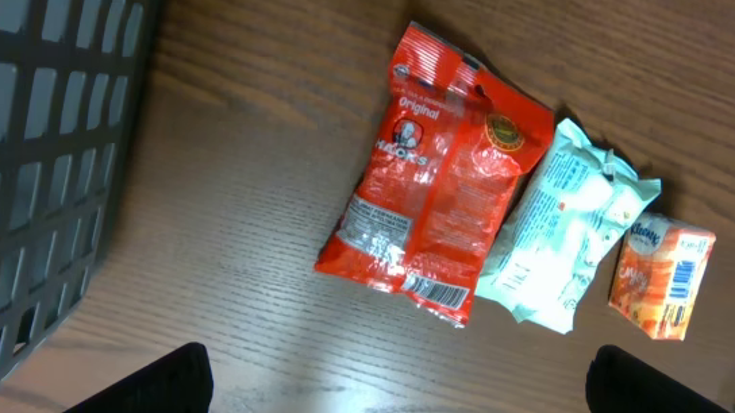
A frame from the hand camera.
distance from camera to the spot at 428,203 ... 26.6 cm.
the spot at 695,329 observed depth ... 32.3 cm.
the spot at 528,346 depth from viewpoint ... 32.3 cm.
distance from camera to the spot at 306,49 ... 27.8 cm.
dist the spot at 428,203 to the spot at 528,346 ... 14.8 cm.
